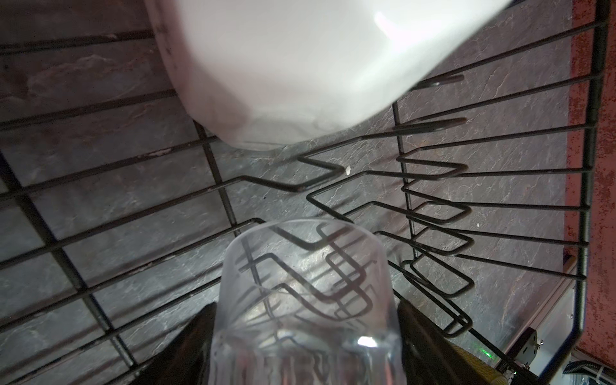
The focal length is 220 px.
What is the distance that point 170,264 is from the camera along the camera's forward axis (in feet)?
0.47

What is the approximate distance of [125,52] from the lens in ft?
0.39

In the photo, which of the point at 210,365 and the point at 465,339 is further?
the point at 465,339

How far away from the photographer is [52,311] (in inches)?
4.77

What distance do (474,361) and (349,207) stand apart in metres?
0.24

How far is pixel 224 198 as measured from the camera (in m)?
0.15

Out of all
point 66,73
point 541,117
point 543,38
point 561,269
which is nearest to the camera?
point 66,73

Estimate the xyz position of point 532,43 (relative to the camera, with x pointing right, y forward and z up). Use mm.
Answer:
(303, 288, 184)

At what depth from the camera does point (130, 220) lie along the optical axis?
130 millimetres

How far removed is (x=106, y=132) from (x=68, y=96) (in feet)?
0.07

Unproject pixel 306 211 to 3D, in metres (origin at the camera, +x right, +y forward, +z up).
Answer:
(0.001, 0.181, -0.016)

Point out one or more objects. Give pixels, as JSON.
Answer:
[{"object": "clear glass", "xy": [304, 292]}, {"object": "white faceted cup", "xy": [300, 67]}]

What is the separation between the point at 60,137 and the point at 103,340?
0.11 meters

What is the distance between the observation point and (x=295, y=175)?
0.17 meters

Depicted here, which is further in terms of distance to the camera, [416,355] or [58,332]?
[58,332]

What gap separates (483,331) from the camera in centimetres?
35.2

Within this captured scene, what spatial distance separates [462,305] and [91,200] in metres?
0.43

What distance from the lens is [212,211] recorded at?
0.15 m
